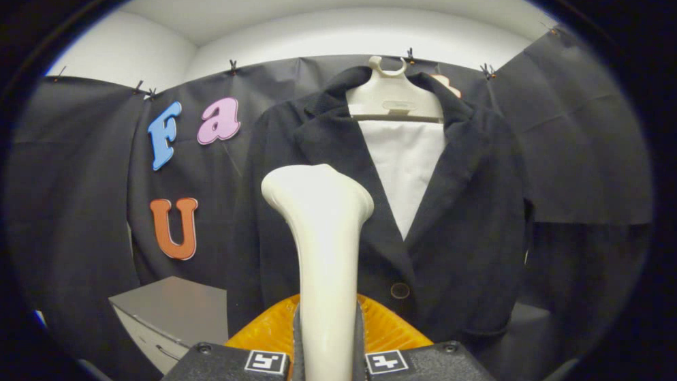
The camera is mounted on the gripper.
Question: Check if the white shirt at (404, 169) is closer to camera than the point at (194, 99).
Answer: yes

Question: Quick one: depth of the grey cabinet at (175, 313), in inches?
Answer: around 13.1 in

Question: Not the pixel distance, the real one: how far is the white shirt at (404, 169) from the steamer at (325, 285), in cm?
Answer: around 18.5 cm

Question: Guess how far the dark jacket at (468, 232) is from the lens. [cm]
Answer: around 21.8 cm

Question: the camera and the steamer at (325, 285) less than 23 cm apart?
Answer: yes

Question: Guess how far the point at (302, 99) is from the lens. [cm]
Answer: around 29.1 cm

